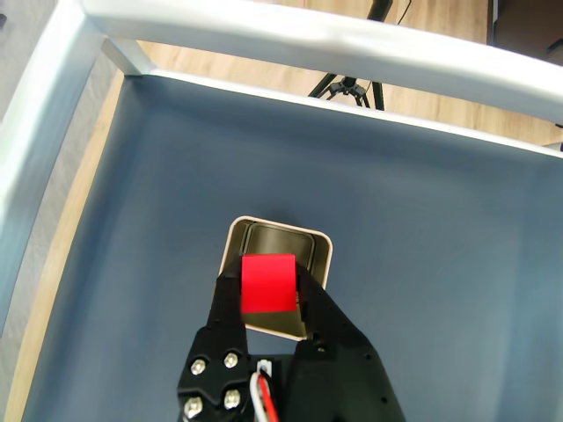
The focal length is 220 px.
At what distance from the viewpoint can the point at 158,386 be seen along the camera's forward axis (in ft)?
0.786

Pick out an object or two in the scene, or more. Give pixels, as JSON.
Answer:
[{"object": "cube", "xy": [268, 282]}, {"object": "tin", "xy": [318, 250]}]

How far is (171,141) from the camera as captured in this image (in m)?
0.277

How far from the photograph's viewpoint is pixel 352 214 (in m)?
0.257

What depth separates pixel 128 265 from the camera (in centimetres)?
25.8

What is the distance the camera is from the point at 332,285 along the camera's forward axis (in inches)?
9.68

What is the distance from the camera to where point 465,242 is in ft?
0.812

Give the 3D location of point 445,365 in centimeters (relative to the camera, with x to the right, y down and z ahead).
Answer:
(18.5, 16.8, 23.3)

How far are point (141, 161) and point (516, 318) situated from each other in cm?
47.8

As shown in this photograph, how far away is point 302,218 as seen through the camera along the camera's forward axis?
258mm

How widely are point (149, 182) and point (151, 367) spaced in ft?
0.702

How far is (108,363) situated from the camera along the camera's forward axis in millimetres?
244

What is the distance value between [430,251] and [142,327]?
34.1cm

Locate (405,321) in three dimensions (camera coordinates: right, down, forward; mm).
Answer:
(144, 122, 239)

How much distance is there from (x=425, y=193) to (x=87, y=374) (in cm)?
44.4
